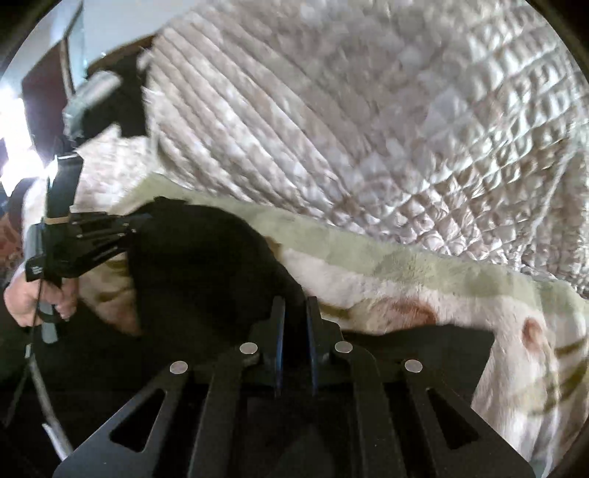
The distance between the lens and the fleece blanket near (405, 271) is 0.253 m.
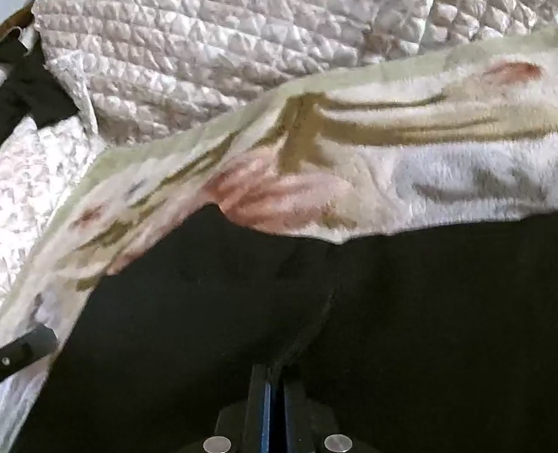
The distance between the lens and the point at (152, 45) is 0.453 m.
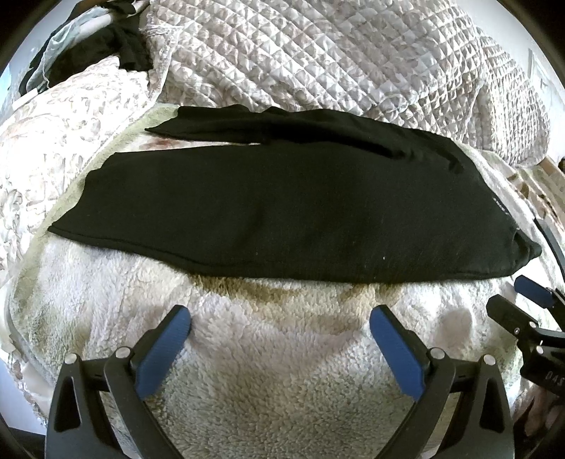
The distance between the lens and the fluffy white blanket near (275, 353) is 0.099 m.
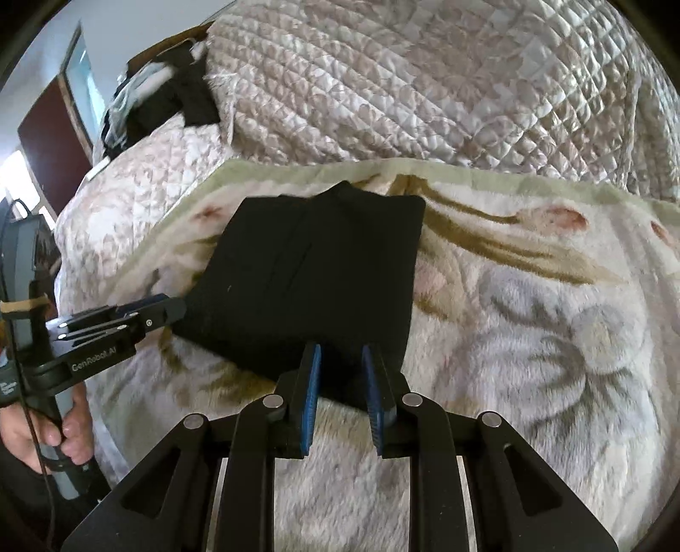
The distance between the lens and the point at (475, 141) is 0.312 m.
